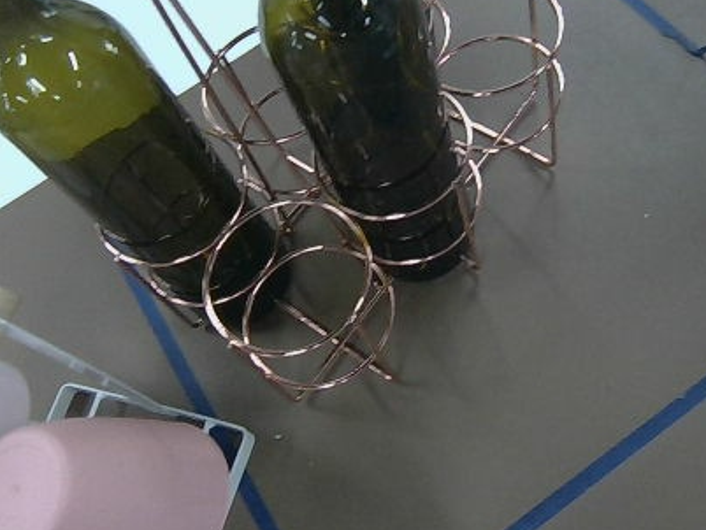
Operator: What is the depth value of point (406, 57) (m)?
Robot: Roughly 0.342 metres from the viewpoint.
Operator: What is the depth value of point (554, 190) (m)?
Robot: Roughly 0.533 metres from the viewpoint.
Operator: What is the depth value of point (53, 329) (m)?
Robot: Roughly 0.564 metres from the viewpoint.
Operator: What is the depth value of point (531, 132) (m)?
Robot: Roughly 0.555 metres from the viewpoint.
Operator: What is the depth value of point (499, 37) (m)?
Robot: Roughly 0.591 metres from the viewpoint.
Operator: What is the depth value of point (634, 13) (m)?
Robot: Roughly 0.579 metres from the viewpoint.
